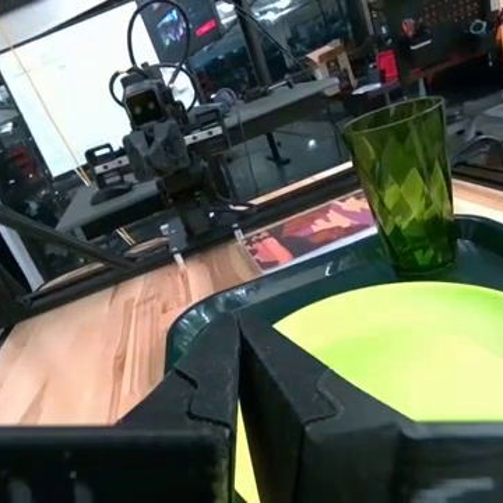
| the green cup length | 16.7 centimeters |
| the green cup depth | 38.7 centimeters |
